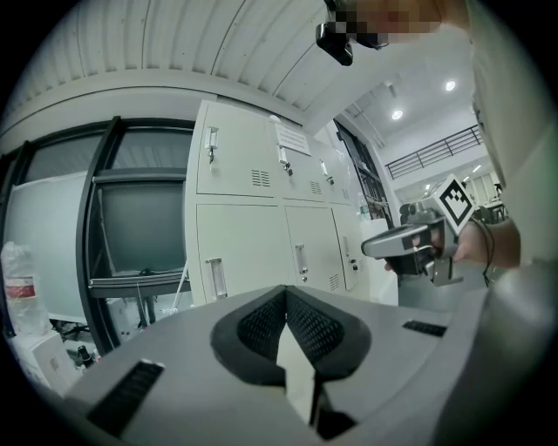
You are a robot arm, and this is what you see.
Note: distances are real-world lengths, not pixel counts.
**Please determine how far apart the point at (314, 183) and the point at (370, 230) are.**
about 21 inches

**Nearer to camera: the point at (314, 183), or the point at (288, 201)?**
the point at (288, 201)

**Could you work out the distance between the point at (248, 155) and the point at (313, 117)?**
about 62 inches

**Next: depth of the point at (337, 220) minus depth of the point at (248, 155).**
about 8 inches

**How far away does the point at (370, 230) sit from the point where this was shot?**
about 31 inches

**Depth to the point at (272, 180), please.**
about 19 inches

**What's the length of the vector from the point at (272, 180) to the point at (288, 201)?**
about 4 inches

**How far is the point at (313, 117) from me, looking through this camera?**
about 56 inches

